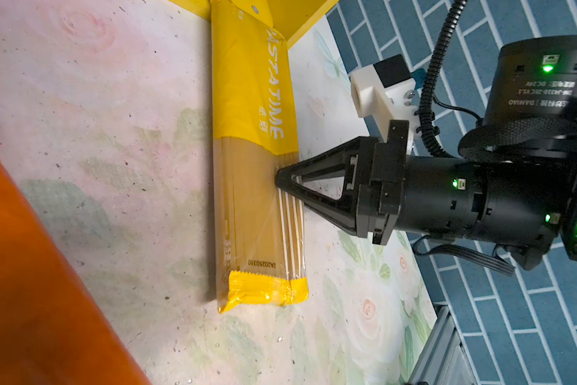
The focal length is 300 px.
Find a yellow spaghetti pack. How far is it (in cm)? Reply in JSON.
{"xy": [260, 274], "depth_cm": 21.3}
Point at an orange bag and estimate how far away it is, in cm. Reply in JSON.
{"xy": [13, 381], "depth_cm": 10.8}
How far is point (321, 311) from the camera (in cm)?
30.7
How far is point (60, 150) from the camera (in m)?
0.18
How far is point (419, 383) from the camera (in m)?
0.41
